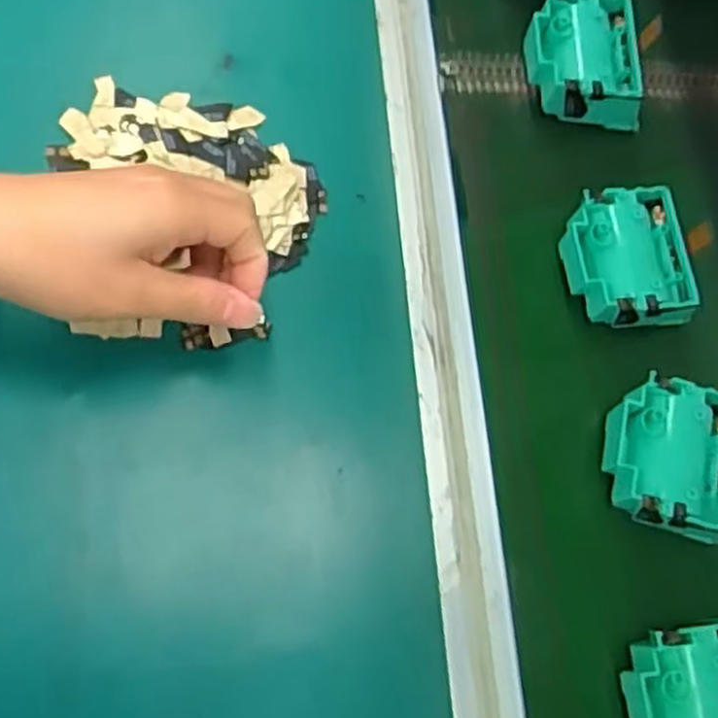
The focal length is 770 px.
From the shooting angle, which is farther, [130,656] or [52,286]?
[130,656]

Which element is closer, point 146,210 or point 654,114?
point 146,210

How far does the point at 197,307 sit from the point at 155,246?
34mm

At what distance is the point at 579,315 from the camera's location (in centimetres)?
46.4

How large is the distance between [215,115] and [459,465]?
0.808 ft

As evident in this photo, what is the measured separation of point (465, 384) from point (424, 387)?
0.076 feet

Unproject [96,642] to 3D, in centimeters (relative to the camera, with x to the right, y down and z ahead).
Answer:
(-16.3, 17.7, 48.0)

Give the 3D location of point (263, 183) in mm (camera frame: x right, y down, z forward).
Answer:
(-54, -100, 439)

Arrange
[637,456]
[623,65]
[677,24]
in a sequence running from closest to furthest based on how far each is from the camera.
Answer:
[637,456]
[623,65]
[677,24]

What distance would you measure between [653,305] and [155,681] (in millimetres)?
368

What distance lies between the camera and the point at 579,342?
45.9 cm

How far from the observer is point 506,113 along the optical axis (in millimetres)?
492

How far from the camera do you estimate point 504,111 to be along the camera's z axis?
492mm

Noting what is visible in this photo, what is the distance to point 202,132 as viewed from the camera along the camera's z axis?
0.446 meters

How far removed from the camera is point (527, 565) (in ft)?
1.392

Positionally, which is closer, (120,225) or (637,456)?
(120,225)

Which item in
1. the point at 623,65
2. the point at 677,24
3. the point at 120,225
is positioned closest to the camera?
the point at 120,225

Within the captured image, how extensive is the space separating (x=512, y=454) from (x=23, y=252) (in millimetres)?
280

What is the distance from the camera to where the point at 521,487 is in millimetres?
439

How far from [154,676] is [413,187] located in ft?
1.110

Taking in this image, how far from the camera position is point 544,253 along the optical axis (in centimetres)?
47.5

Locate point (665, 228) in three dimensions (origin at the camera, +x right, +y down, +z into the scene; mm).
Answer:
(176, -75, 444)

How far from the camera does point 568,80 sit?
465 millimetres
